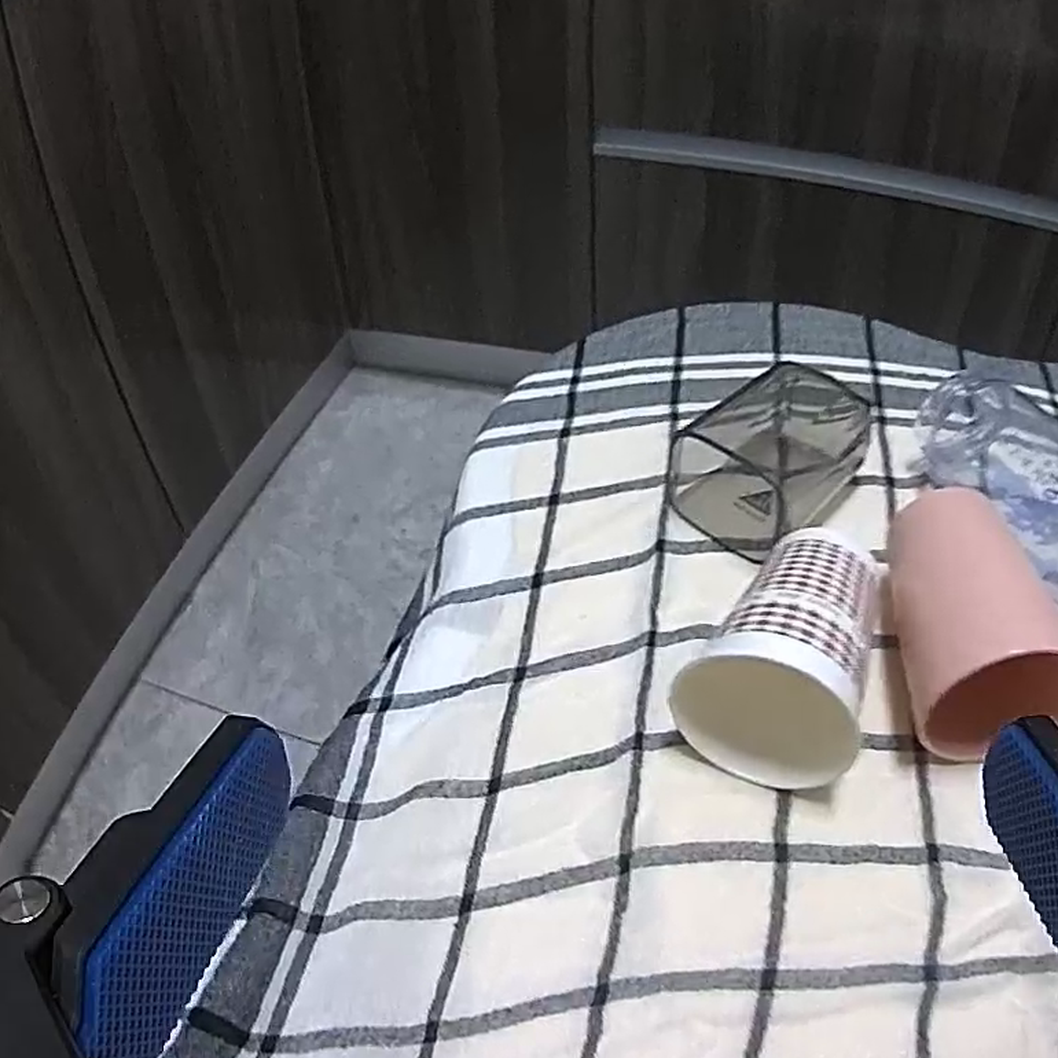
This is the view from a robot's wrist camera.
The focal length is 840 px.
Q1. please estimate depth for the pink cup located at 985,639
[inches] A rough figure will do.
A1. Roughly 12 inches.

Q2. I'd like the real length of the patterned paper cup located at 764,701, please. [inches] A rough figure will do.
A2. Roughly 4 inches.

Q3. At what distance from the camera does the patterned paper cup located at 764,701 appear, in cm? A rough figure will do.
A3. Roughly 29 centimetres.

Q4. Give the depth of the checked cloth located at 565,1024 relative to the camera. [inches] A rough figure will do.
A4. Roughly 10 inches.

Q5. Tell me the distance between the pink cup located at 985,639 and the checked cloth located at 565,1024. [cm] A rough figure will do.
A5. Roughly 21 centimetres.

